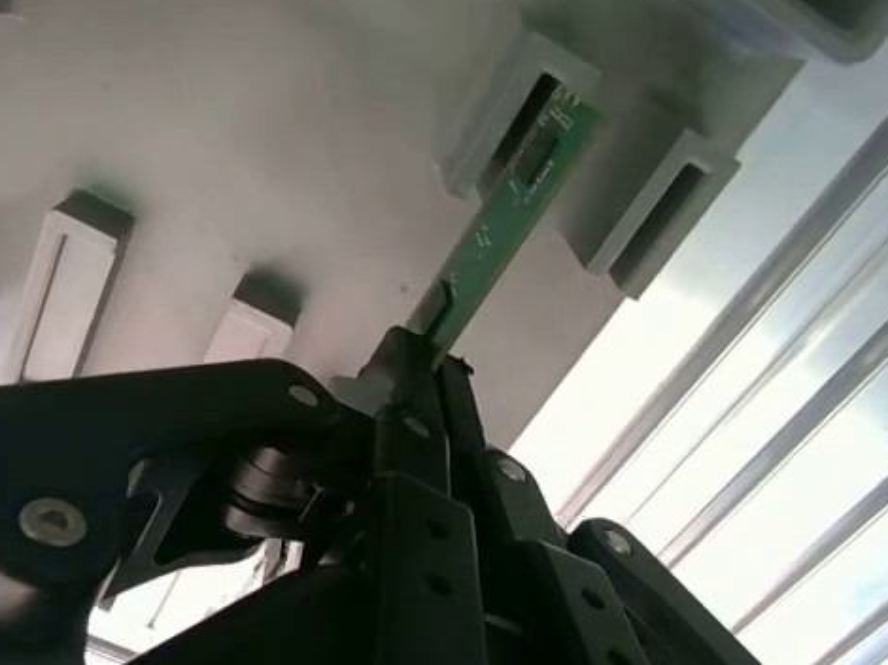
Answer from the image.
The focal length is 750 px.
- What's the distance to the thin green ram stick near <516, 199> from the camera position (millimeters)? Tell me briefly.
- In camera coordinates, the thin green ram stick near <516, 199> has a depth of 154mm.
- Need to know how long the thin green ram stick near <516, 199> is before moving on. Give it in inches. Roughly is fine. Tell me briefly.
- Physically, the thin green ram stick near <516, 199> is about 2in in length.
